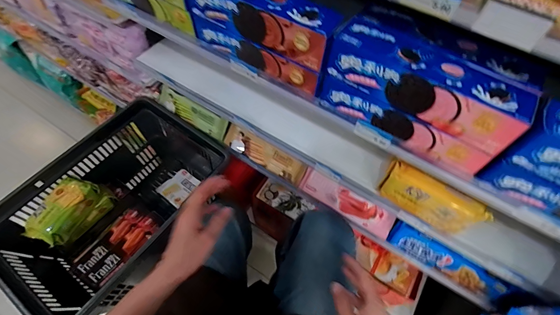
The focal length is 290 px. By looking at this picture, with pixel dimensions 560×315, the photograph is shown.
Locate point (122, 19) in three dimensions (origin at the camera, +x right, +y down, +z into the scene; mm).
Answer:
(-322, -282, 603)

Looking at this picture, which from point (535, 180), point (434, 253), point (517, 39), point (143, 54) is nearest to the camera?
point (517, 39)

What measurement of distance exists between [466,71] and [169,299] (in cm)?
60.8

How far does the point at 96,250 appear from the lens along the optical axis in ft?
2.27

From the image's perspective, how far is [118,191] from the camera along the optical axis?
0.77m

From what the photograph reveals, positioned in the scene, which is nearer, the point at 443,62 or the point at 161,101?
the point at 443,62

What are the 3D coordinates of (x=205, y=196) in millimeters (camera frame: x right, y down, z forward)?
(-114, 59, 447)

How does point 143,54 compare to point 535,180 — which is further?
point 143,54

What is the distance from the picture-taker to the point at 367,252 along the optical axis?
2.509 ft

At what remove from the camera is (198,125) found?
29.48 inches

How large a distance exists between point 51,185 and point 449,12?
81.9 cm

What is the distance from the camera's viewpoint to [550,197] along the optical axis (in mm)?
311

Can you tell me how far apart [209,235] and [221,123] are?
0.35 m

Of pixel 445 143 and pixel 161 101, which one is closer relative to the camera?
pixel 445 143

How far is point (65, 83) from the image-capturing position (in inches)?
45.91

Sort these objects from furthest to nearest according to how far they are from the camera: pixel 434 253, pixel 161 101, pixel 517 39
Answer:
pixel 161 101
pixel 434 253
pixel 517 39

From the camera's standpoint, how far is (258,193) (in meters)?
0.81

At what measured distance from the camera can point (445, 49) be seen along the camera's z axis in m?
0.32

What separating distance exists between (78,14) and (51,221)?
1.561ft

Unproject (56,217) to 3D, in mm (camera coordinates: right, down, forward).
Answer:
(-481, 130, 635)

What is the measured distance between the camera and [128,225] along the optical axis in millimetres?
725

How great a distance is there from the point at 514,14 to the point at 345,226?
1.439 ft

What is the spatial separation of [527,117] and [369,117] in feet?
0.51
